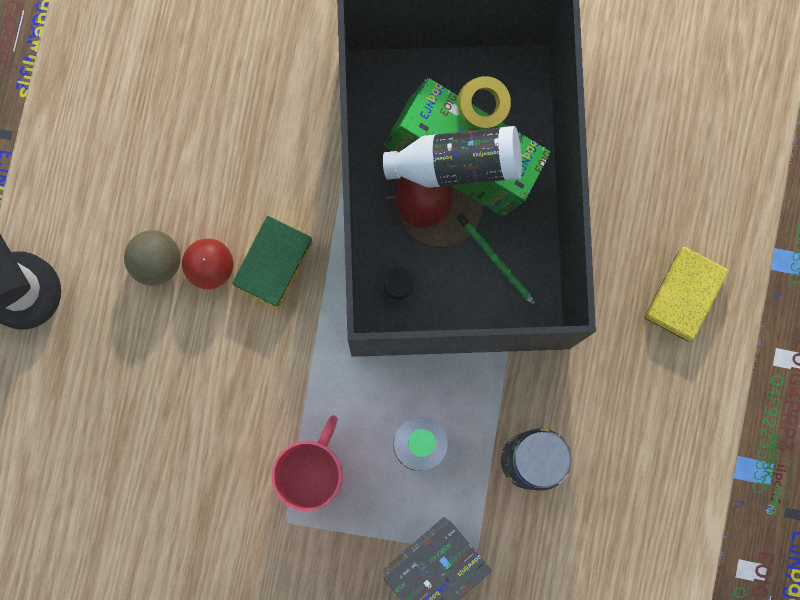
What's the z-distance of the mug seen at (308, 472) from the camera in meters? The distance from the camera to the mug seen at (308, 472) is 1.76 m.
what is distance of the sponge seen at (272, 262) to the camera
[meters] The sponge seen at (272, 262) is at a depth of 1.76 m.
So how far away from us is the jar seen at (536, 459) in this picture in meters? The jar seen at (536, 459) has a depth from the camera of 1.62 m.
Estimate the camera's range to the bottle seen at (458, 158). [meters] From where the picture was taken, the bottle seen at (458, 158) is about 1.59 m away.
